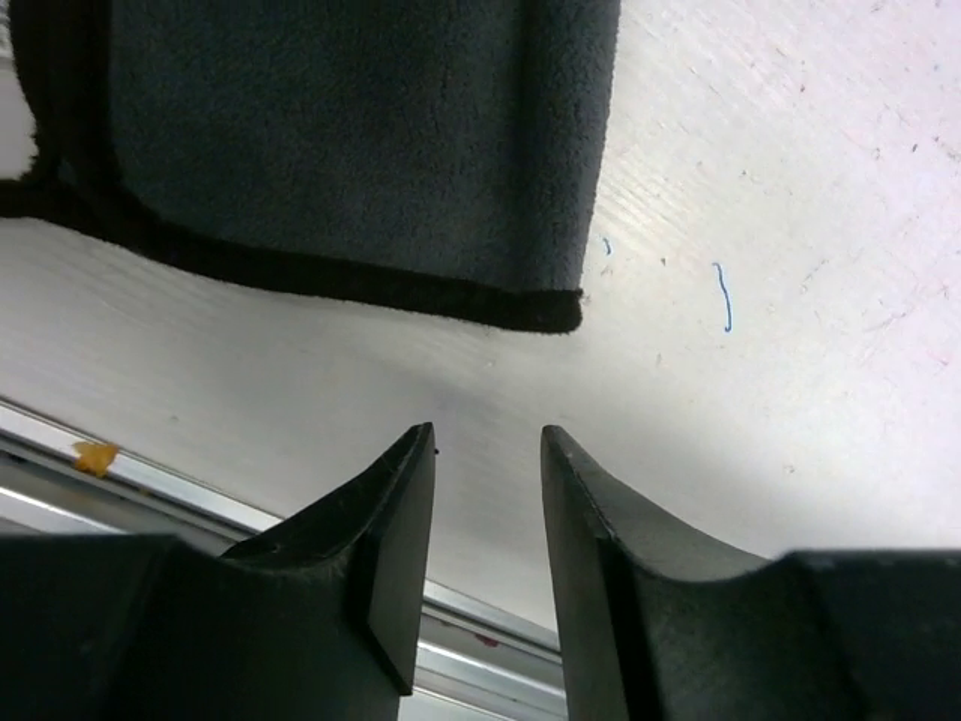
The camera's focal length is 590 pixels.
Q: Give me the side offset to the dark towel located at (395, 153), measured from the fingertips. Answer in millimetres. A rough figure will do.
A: left: 24
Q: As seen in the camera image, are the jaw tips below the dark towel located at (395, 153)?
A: yes
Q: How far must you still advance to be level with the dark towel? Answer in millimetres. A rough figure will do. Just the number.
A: 60
